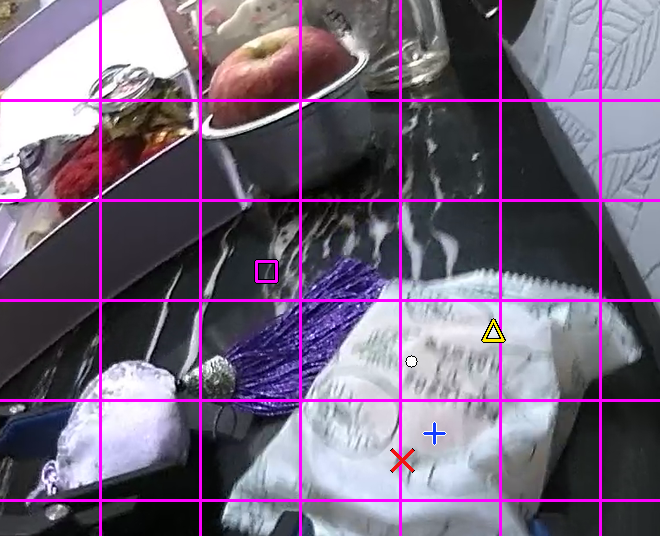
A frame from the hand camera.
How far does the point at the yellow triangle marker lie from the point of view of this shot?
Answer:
13 cm.
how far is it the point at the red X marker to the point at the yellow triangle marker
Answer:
4 cm.
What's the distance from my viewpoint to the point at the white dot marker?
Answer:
13 cm.
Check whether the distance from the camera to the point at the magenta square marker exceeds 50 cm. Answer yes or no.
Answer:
No.
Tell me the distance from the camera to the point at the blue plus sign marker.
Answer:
11 cm.
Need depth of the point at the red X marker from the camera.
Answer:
11 cm.
